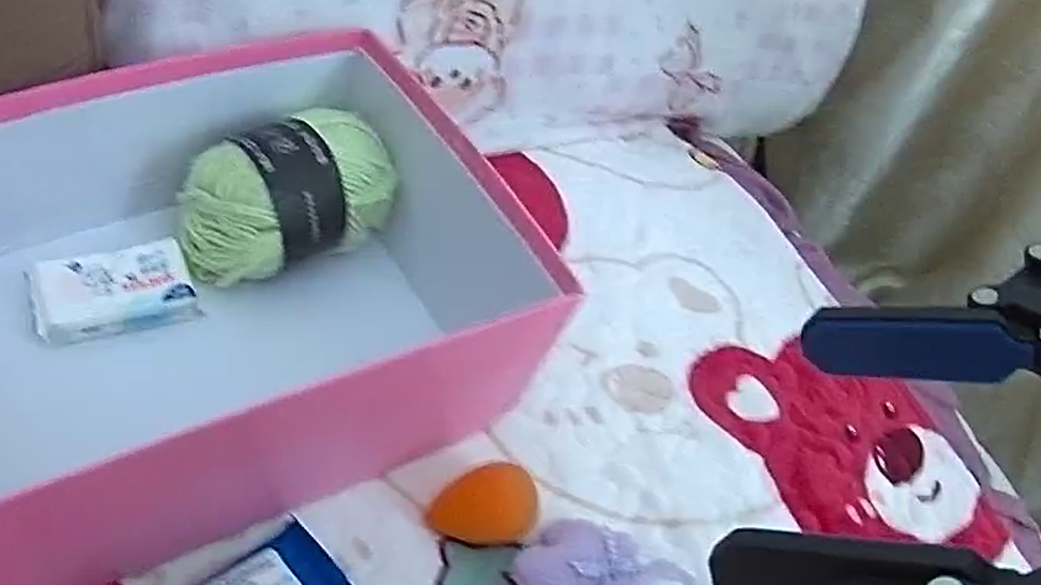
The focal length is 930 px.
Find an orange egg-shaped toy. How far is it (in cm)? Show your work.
Position in the image: (488, 501)
Edges: (427, 504), (539, 504)
Size in pixels = 539 - 427 = 112 px
True size: about 5.3 cm
Depth = focal length * true size / size in pixels = 930 * 5.3 / 112 = 44.0 cm
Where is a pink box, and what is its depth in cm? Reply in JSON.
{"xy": [250, 433], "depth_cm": 34.1}
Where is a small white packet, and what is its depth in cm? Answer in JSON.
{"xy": [117, 284], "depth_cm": 44.8}
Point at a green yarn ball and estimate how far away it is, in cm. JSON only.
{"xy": [285, 191], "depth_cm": 44.7}
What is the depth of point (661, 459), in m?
0.498
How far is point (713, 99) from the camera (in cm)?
66.2
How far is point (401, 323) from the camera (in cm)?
50.3
